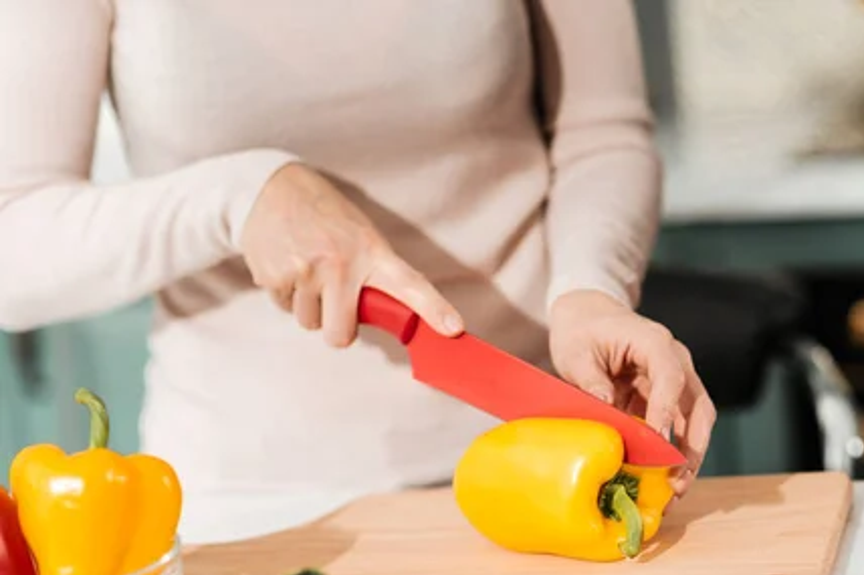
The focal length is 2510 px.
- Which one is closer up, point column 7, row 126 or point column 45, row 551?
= point column 45, row 551
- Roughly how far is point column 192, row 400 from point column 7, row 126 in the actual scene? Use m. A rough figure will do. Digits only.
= 0.2
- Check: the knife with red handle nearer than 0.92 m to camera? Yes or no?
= no
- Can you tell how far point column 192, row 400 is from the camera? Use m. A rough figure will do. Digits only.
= 1.4
